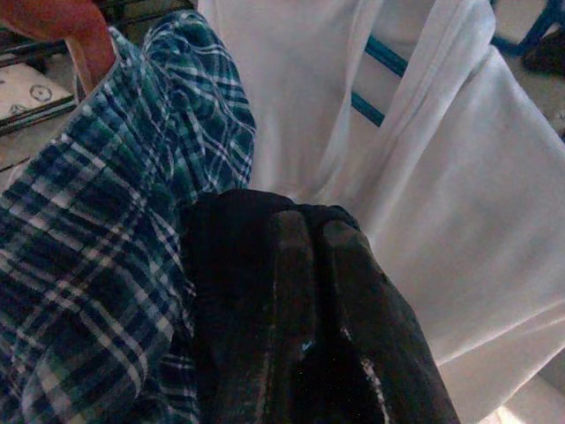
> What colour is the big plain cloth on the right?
The big plain cloth is white.
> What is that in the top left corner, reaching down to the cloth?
It looks like part of a person's hand or arm.
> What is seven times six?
Forty-two
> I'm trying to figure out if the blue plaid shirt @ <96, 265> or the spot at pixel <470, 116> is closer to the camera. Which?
the blue plaid shirt @ <96, 265>
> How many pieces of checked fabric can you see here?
There is one piece of checked fabric.
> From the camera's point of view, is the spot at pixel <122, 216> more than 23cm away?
no
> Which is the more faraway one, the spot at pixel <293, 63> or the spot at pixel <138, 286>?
the spot at pixel <293, 63>
